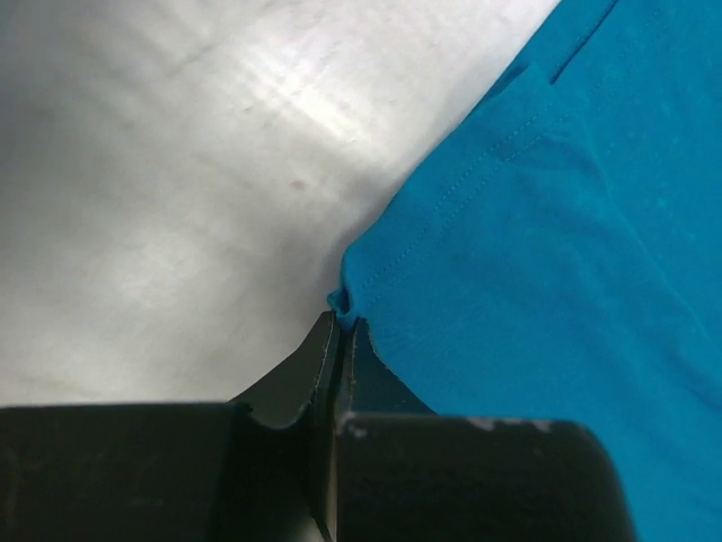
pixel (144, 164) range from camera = 13.6 centimeters.
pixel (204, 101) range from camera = 13.5 centimeters.
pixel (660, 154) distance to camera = 17.2 centimeters.
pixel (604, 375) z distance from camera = 19.1 centimeters.
